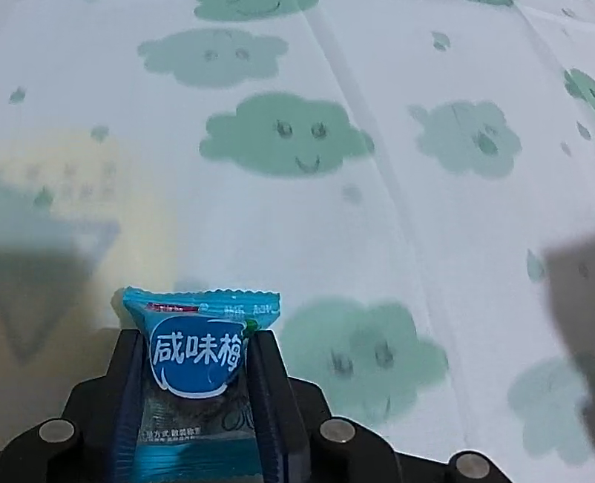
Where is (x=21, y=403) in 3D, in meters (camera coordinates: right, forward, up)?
(-0.079, 0.111, -0.050)

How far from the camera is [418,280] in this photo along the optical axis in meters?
0.16

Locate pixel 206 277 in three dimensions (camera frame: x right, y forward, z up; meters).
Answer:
(-0.029, 0.143, -0.012)

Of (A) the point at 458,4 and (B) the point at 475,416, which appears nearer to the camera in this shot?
(B) the point at 475,416

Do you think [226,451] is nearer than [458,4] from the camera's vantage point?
Yes

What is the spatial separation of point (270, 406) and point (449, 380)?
0.08 metres

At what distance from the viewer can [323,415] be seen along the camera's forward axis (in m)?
0.09

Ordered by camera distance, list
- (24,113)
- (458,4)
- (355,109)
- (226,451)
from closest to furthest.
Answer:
(226,451)
(24,113)
(355,109)
(458,4)

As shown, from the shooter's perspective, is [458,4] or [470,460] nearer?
[470,460]

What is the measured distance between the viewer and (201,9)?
0.21 meters

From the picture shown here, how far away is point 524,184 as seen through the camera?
0.20m

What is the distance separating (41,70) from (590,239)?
10.61 inches

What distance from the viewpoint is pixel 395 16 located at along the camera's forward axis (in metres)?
0.24

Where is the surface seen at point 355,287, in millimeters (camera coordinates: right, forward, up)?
(20, 153, -15)

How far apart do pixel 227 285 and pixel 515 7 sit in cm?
30.9

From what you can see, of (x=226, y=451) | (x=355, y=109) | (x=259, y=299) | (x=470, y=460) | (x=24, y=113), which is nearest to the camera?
(x=470, y=460)

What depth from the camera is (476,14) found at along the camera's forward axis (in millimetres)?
266

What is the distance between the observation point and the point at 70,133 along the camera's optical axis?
15.8 cm

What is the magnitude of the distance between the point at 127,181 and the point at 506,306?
14.9cm

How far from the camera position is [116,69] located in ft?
0.59

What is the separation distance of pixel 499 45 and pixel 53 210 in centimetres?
26.7

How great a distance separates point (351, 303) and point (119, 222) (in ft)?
0.27

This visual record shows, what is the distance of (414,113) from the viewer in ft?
0.66
